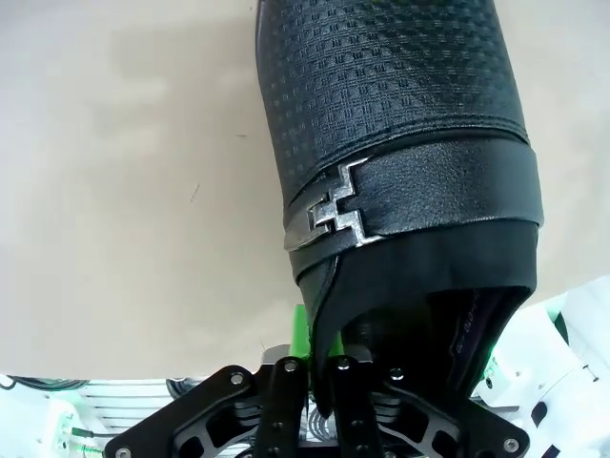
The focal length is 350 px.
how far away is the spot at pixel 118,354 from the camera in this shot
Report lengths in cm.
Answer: 19.5 centimeters
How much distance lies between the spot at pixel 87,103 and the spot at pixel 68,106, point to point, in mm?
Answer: 10 millimeters
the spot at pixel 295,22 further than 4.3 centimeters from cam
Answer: Yes
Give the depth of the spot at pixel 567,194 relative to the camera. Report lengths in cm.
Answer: 20.0 centimeters
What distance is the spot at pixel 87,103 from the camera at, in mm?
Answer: 124 millimeters
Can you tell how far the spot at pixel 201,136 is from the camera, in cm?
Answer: 14.3 centimeters
